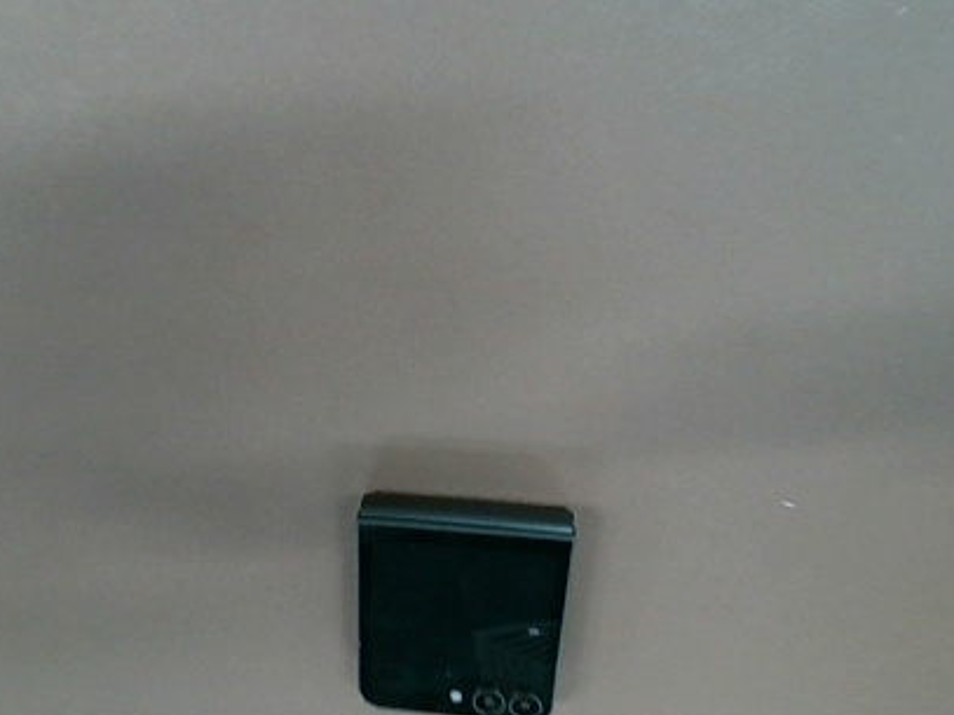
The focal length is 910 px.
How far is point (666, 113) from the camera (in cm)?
24.8
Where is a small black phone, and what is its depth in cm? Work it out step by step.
Location: (467, 603)
Opposite edges: (358, 596), (563, 617)
Size in pixels = sqrt((563 - 358)^2 + (617 - 596)^2) = 206 px
Physical size ≈ 6.9 cm
Depth = focal length * physical size / size in pixels = 910 * 6.9 / 206 = 30.5 cm
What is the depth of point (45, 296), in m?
0.298
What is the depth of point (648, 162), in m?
0.254
